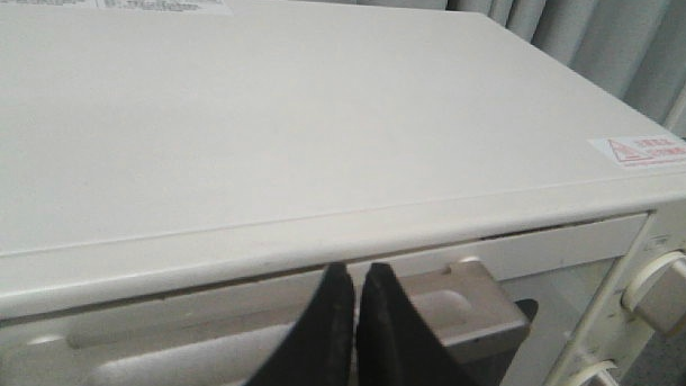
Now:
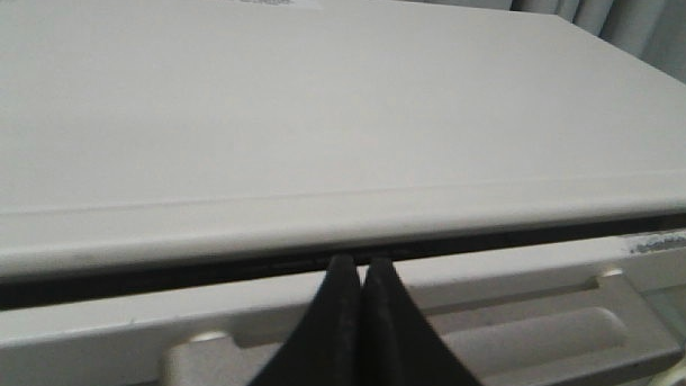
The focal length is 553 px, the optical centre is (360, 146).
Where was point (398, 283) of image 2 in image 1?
on the gripper
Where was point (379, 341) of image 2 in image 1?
on the gripper
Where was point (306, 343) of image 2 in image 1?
on the gripper
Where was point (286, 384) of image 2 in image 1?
on the gripper
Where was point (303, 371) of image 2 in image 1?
on the gripper
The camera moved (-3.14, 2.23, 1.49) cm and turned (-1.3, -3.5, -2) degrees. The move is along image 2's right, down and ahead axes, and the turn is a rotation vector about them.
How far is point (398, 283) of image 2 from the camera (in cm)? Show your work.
Match in image 1: it moves with the camera, so can't triangulate
Depth by eye ≈ 10.0 cm
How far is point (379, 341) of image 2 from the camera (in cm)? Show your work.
Match in image 1: it moves with the camera, so can't triangulate
Depth by eye ≈ 8.4 cm
